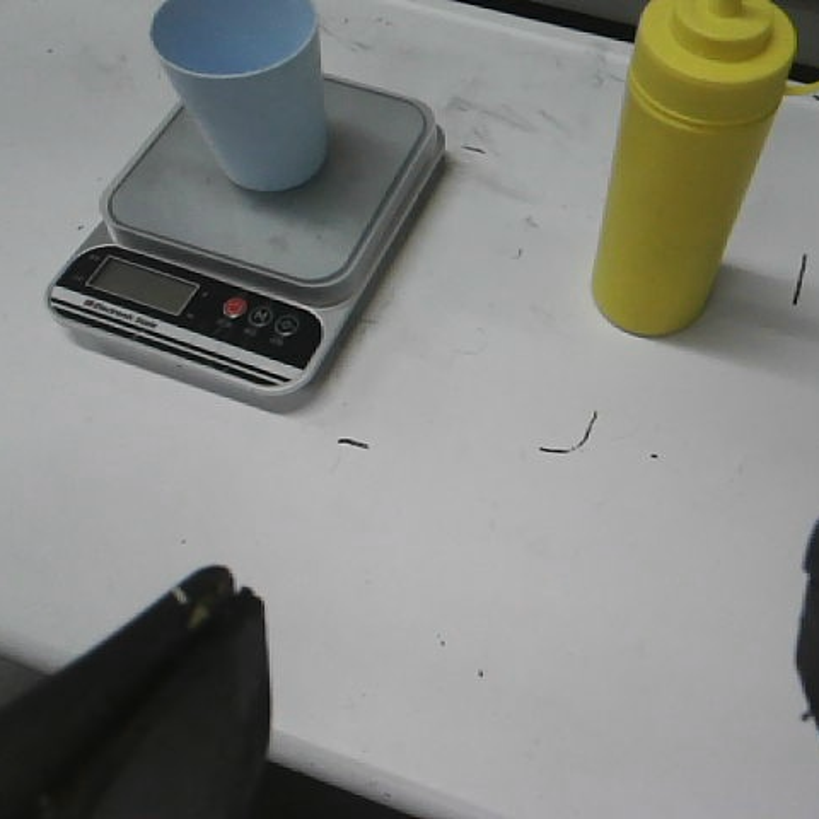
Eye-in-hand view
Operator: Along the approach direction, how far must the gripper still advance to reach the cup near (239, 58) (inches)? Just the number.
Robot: 14.0
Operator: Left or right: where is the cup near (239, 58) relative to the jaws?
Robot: left
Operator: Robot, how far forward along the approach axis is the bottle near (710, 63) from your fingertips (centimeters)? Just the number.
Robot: 24.1
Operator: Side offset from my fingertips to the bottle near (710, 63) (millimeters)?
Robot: 70 to the right
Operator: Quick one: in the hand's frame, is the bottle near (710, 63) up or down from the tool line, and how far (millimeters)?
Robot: 74 up
